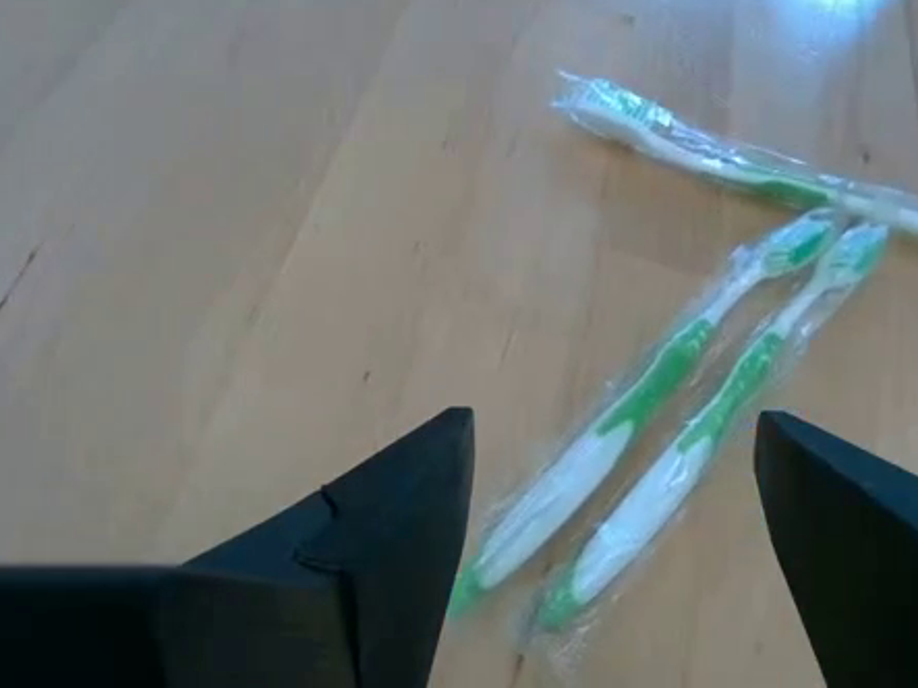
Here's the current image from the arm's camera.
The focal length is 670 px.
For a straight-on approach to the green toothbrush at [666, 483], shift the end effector 2.4 cm right and 5.7 cm down.
